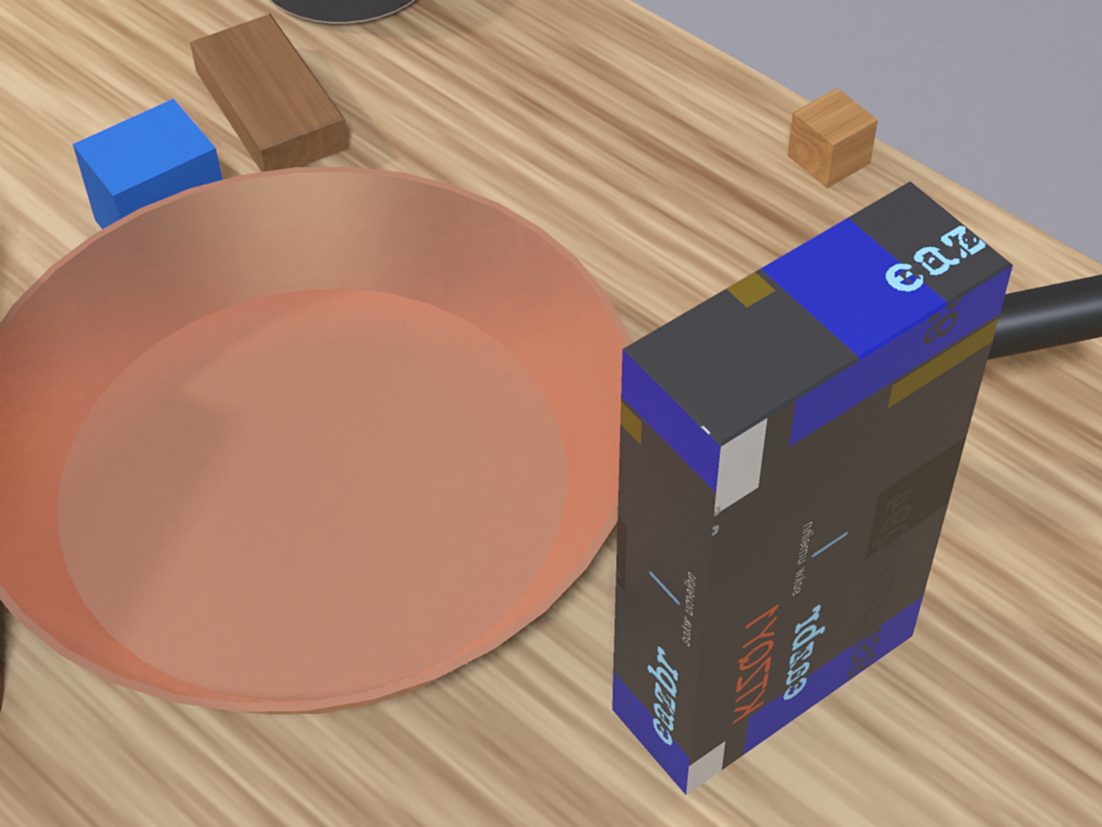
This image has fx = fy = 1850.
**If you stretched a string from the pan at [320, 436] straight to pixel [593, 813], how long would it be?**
0.181m

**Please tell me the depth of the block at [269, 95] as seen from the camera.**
0.783m

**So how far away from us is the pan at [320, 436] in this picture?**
0.689m

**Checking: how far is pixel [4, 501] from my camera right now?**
0.643m

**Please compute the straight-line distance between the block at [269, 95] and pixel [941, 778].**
0.397m

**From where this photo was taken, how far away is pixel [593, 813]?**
0.597m

